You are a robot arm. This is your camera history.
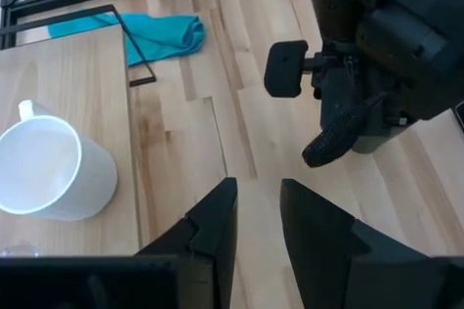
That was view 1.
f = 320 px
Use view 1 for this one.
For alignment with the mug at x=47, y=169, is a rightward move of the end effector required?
no

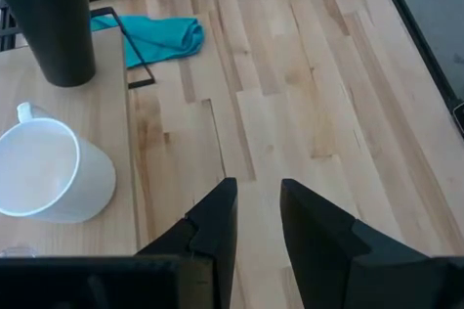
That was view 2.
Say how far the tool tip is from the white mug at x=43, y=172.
0.278 metres

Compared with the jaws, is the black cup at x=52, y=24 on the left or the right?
left

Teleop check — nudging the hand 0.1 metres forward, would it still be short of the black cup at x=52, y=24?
yes

